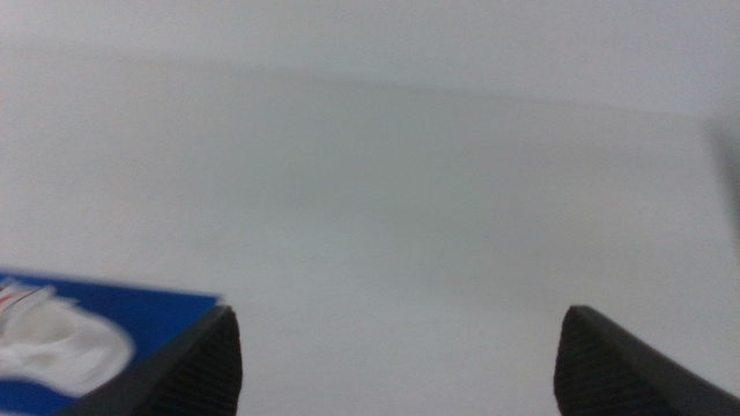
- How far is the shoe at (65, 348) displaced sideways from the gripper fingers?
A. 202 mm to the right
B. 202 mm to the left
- B.
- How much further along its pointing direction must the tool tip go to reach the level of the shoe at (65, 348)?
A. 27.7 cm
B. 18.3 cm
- B.
